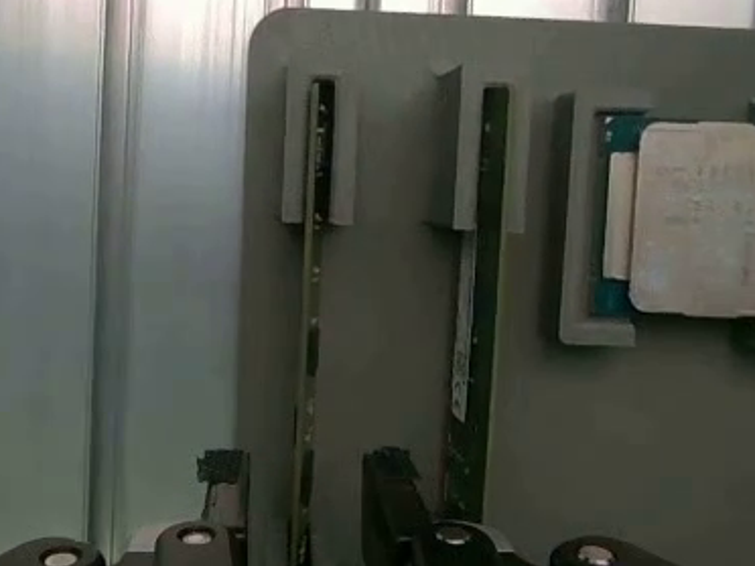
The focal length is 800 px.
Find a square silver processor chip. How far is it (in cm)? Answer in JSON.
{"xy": [721, 220], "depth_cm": 17.7}
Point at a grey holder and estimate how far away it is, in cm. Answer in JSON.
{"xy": [392, 339], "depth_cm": 19.2}
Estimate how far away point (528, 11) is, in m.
0.194
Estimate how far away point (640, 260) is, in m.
0.178
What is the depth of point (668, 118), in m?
0.188
